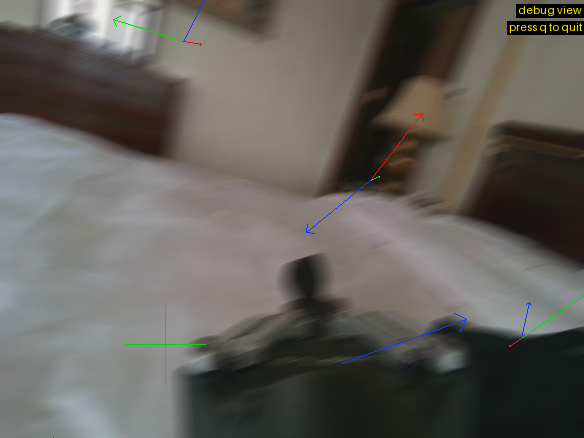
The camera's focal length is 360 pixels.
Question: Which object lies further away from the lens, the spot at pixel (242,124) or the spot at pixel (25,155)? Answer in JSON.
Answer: {"answer": "spot at pixel (242,124)"}

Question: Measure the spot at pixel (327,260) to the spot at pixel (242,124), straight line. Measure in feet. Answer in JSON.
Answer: {"answer_ft": 8.6}

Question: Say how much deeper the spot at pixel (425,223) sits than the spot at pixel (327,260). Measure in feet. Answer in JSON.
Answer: {"answer_ft": 1.5}

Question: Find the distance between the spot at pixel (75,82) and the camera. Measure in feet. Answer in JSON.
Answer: {"answer_ft": 7.4}

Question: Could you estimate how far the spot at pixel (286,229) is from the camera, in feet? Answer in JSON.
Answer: {"answer_ft": 3.0}

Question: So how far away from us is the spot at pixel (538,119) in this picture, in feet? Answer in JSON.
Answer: {"answer_ft": 5.8}

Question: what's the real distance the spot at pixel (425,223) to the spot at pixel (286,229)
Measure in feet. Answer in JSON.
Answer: {"answer_ft": 1.9}

